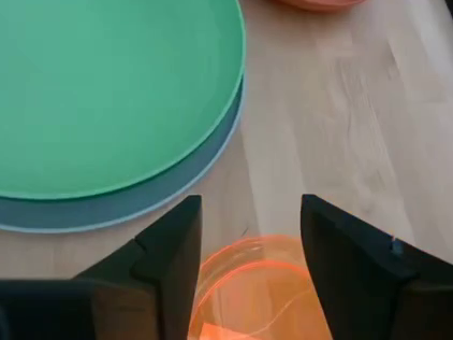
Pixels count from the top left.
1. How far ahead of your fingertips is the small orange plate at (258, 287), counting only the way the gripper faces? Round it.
10 cm
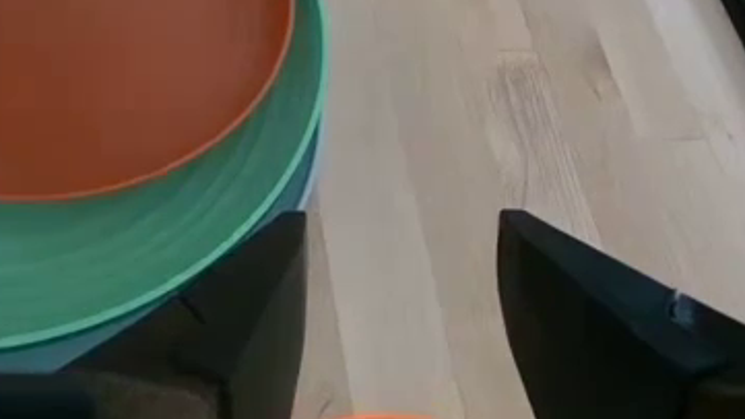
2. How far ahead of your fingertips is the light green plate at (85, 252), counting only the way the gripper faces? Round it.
10 cm
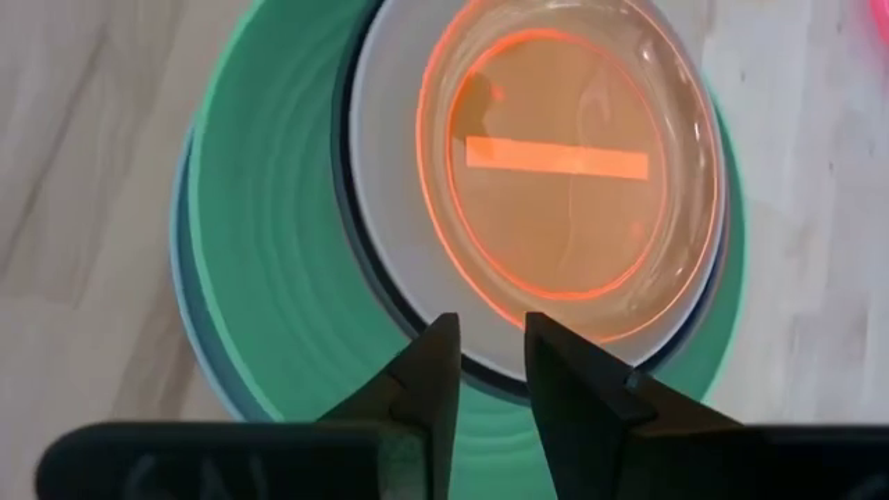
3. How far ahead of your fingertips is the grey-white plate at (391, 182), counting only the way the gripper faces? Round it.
6 cm
